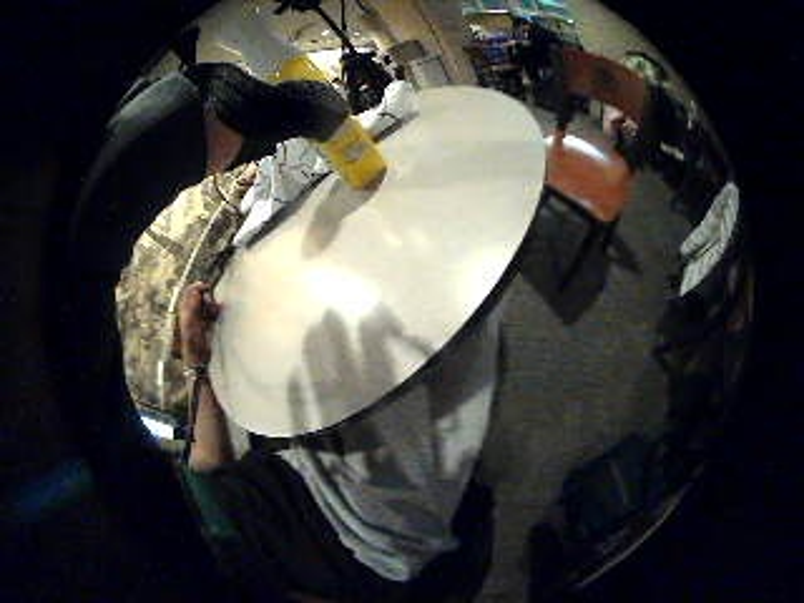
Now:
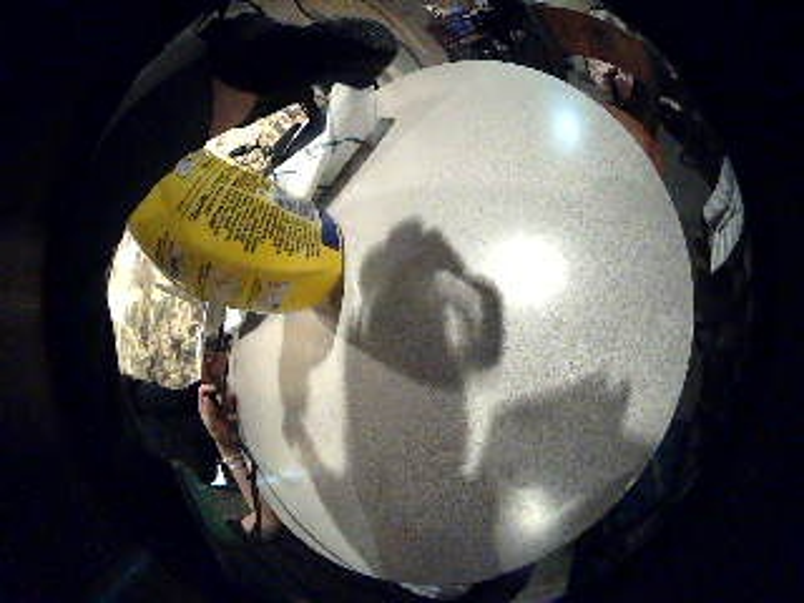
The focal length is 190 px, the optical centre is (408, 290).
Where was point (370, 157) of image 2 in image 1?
[397, 132]
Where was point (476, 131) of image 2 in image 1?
[461, 121]
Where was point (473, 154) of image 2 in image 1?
[457, 128]
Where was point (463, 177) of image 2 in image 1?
[450, 135]
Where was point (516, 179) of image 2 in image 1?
[472, 135]
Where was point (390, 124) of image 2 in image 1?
[415, 116]
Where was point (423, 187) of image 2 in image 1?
[430, 138]
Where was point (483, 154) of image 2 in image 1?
[461, 128]
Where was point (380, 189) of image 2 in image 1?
[406, 140]
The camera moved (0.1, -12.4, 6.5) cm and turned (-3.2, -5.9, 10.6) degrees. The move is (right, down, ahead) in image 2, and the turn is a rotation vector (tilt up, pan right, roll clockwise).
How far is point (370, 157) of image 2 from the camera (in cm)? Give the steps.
Match in image 1: (397, 132)
Lens distortion: too large to triangulate
Depth ≈ 14.6 cm
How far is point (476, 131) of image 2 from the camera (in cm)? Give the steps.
Match in image 1: (461, 121)
Lens distortion: too large to triangulate
Depth ≈ 8.6 cm
